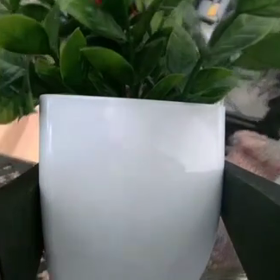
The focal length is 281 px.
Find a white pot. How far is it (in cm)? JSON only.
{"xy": [131, 186], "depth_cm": 7.8}
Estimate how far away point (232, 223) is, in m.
0.091
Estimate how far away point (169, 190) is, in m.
0.080
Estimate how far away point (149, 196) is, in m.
0.079
